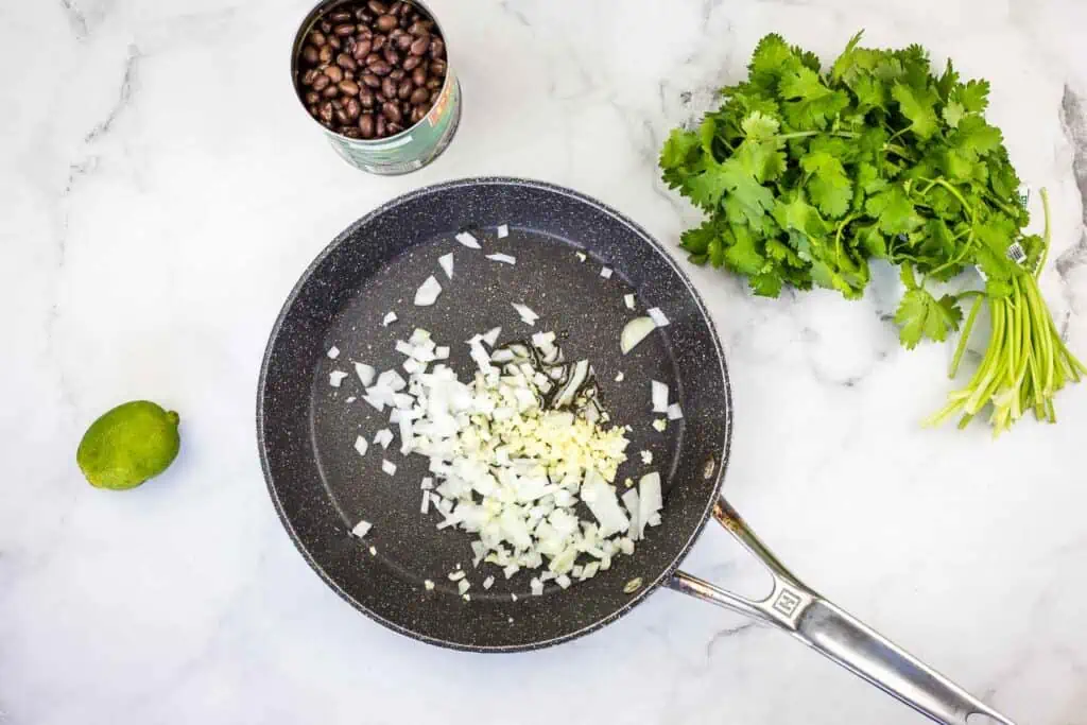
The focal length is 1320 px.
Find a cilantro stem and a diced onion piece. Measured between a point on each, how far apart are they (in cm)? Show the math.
Cilantro stem: pixel (965, 335), depth ~ 75.1 cm
Diced onion piece: pixel (648, 499), depth ~ 74.5 cm
Gap in the image plane ~ 20.3 cm
Depth gap = 75.1 - 74.5 = 0.6 cm
Total distance = sqrt(gap in the image plane**2 + depth gap**2) = sqrt(20.3**2 + 0.6**2) = 20.3 cm
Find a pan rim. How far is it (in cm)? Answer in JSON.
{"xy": [341, 241], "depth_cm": 72.3}
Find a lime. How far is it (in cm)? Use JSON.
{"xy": [128, 445], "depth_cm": 71.3}
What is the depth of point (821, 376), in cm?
76.8
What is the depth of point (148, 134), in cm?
77.0
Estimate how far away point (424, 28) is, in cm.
70.6
